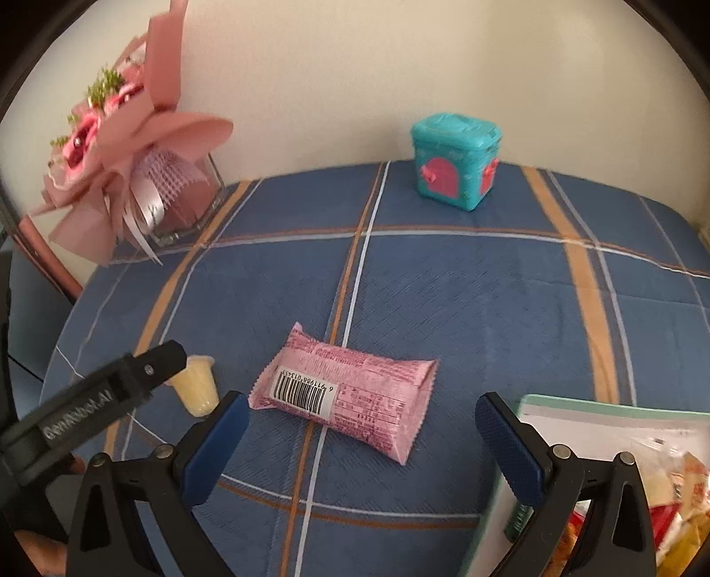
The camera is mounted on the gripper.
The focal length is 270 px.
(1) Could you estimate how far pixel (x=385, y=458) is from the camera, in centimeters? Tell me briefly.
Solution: From where the picture was taken, pixel (x=385, y=458) is about 14.7 centimeters away.
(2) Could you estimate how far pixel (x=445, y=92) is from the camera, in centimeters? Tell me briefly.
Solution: From where the picture was taken, pixel (x=445, y=92) is about 24.6 centimeters away.
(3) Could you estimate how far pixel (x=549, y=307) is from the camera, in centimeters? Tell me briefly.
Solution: From where the picture was taken, pixel (x=549, y=307) is about 17.5 centimeters away.
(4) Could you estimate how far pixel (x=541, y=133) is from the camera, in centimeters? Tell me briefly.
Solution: From where the picture was taken, pixel (x=541, y=133) is about 24.8 centimeters away.
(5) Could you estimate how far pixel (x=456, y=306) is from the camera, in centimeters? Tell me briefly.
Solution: From where the picture was taken, pixel (x=456, y=306) is about 19.2 centimeters away.
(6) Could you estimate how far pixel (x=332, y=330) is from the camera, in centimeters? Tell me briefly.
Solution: From where the picture was taken, pixel (x=332, y=330) is about 20.0 centimeters away.
